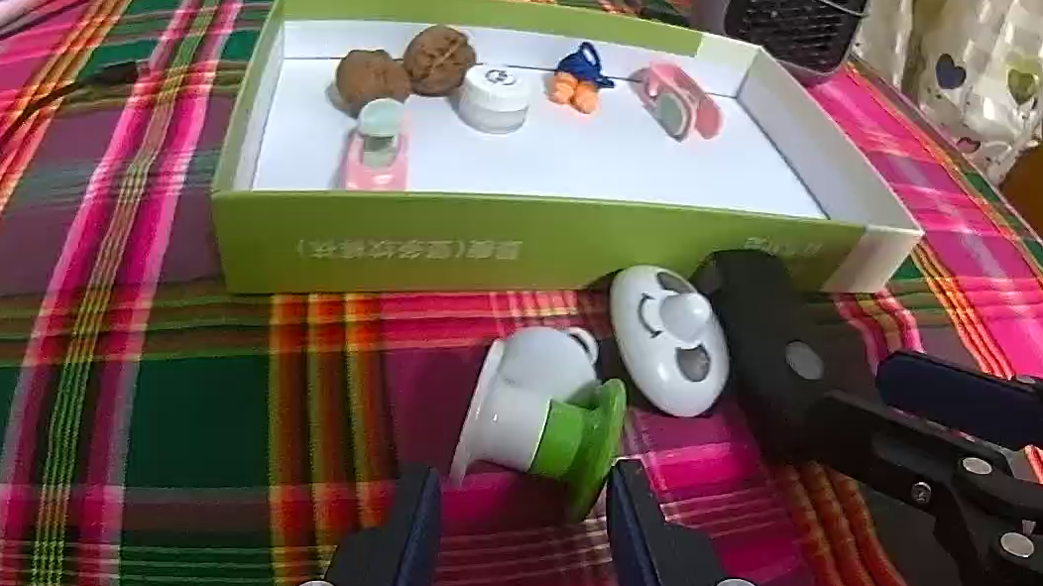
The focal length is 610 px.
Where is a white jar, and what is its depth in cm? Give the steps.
Position in the image: (492, 103)
Edge pixels: (460, 93), (527, 107)
Span in the image = √((527 - 460)² + (107 - 93)²) = 68 px
Actual span ≈ 2.6 cm
Distance = focal length × actual span / span in the image = 610 × 2.6 / 68 = 23.3 cm
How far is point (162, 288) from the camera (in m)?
0.153
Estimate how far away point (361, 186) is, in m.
0.166
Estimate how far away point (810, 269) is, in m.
0.201
